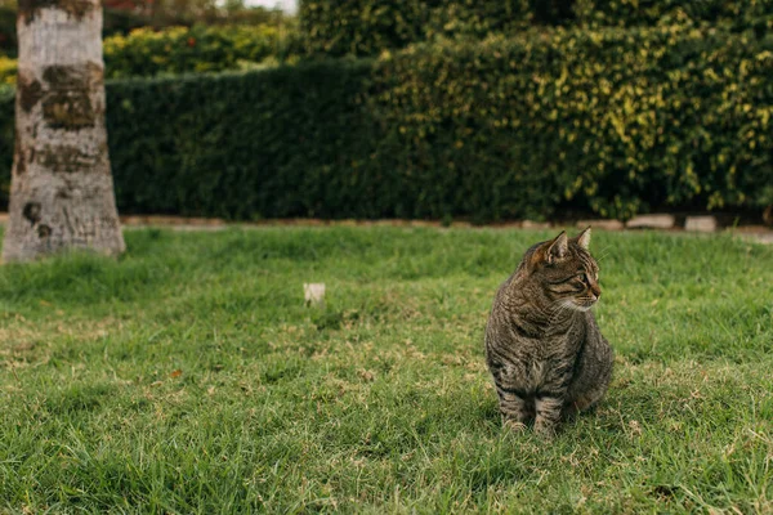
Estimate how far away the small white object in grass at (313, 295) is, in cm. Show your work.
Edges: (313, 282), (313, 305)
Physical size ≈ 16.7 cm
Size in the image = 305 − 282 = 23 px
Focal length ≈ 700 px
Distance from the camera = focal length × physical size ÷ size in the image = 700 × 16.7 ÷ 23 = 508.3 cm
